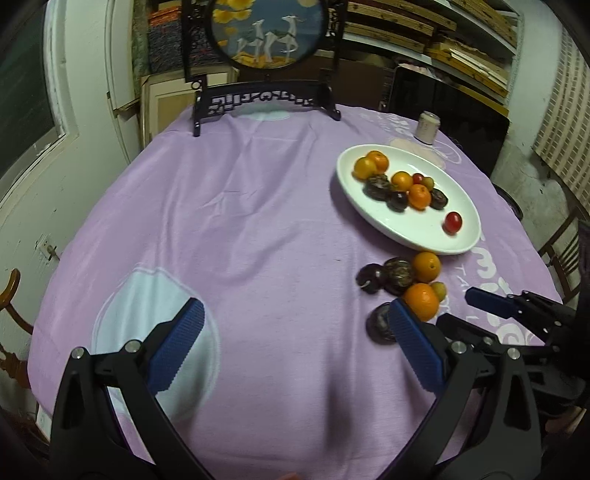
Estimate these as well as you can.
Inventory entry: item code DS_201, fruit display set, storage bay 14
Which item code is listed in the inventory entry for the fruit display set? DS_201
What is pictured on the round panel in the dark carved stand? It shows pale deer-like animals with golden shapes on a blue background.
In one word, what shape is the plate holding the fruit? Oval
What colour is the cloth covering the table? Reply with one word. Purple
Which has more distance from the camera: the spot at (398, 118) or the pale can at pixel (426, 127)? the spot at (398, 118)
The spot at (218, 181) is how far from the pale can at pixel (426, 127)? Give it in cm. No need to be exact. roughly 57 centimeters
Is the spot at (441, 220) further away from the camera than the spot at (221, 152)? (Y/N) N
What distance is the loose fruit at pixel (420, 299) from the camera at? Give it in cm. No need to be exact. roughly 18 centimeters
